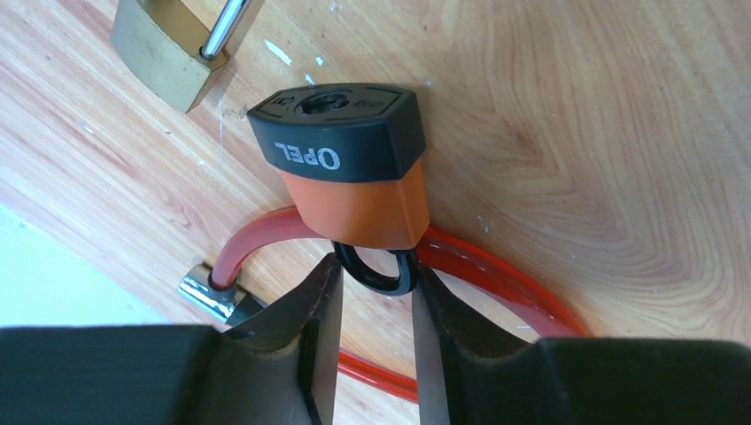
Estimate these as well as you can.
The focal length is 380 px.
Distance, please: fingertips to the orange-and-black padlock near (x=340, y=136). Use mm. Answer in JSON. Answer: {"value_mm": 74}
